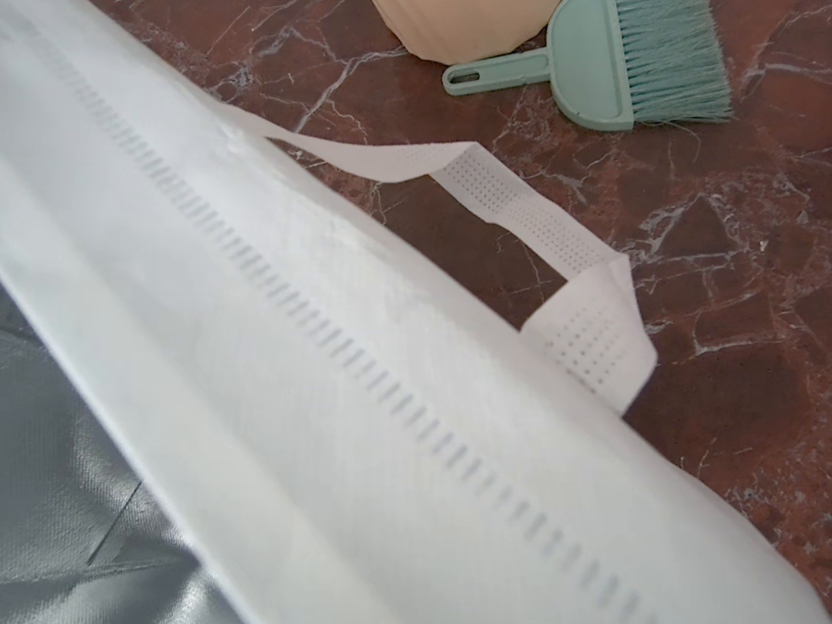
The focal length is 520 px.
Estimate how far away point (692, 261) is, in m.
0.329
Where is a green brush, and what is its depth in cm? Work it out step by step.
Pixel: (631, 66)
Edge pixels: (477, 92), (716, 36)
Size in pixels = √((716 - 477)² + (92 - 36)²) = 245 px
True size ≈ 16.9 cm
Depth = focal length × true size / size in pixels = 520 × 16.9 / 245 = 35.9 cm
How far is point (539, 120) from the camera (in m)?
0.381
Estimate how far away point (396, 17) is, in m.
0.372
